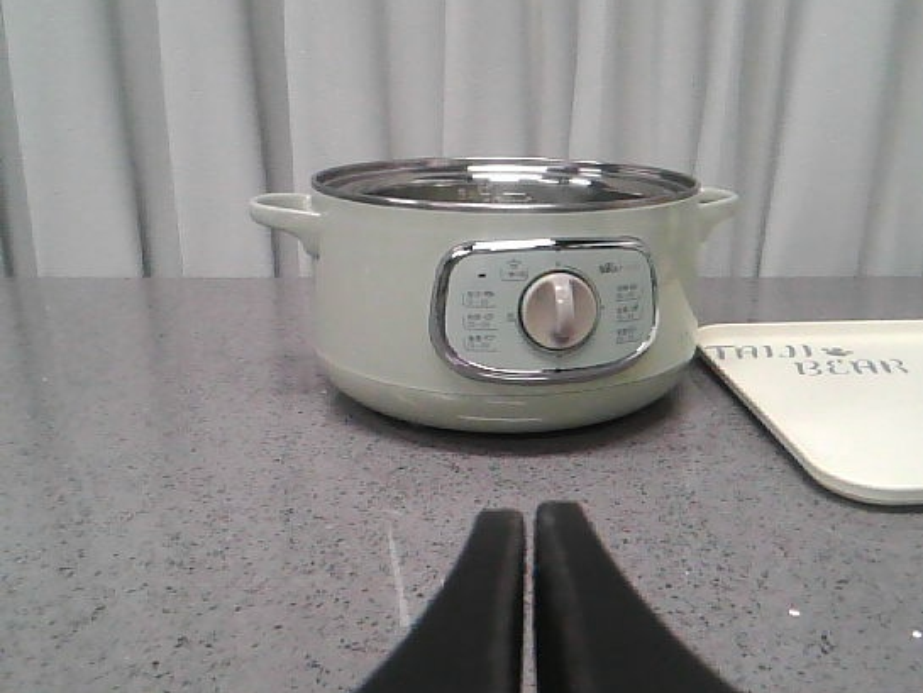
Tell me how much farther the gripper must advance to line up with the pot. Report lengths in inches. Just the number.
11.8
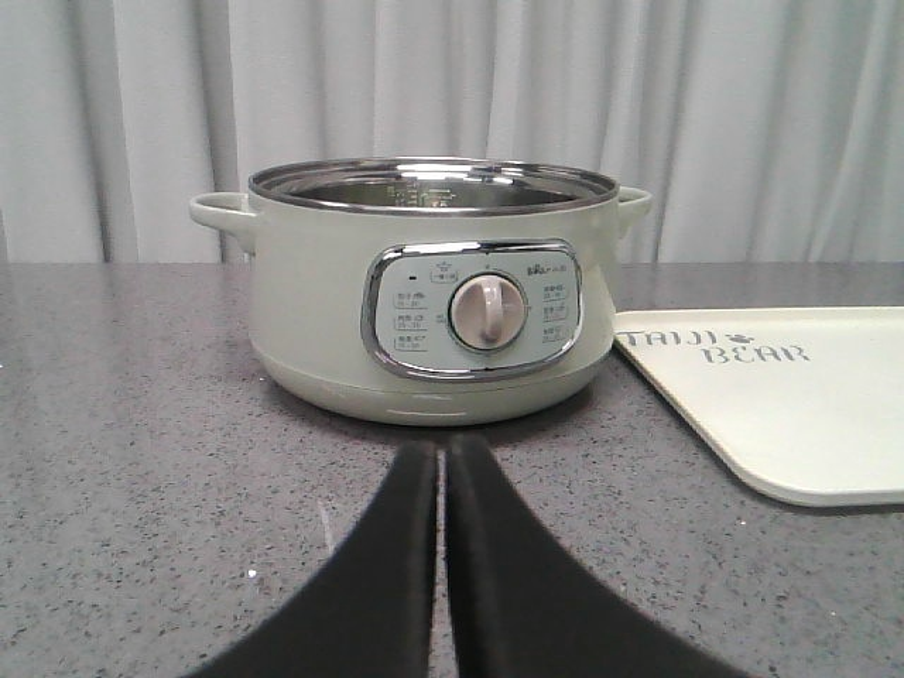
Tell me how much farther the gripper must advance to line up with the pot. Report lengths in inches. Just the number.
9.2
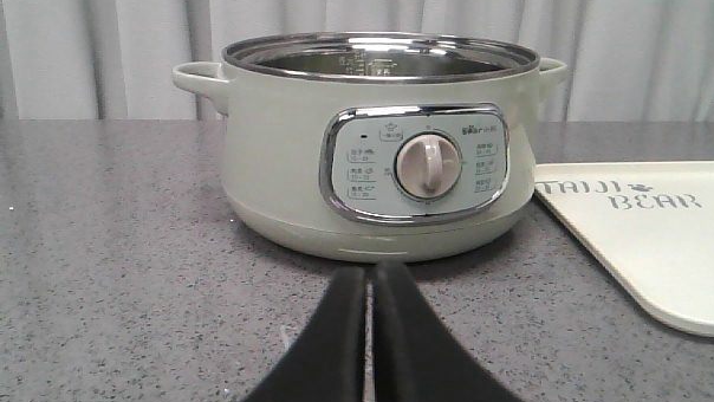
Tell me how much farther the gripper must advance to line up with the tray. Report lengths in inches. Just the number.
12.2
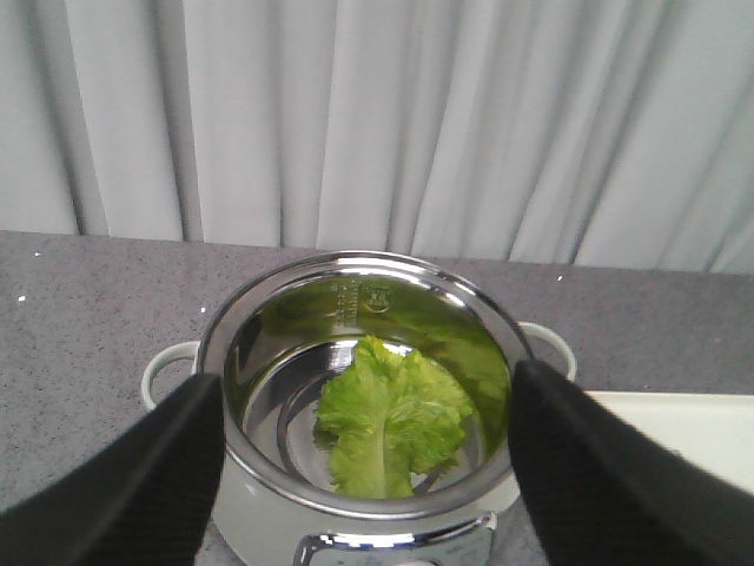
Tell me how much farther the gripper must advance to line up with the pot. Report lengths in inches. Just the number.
12.8
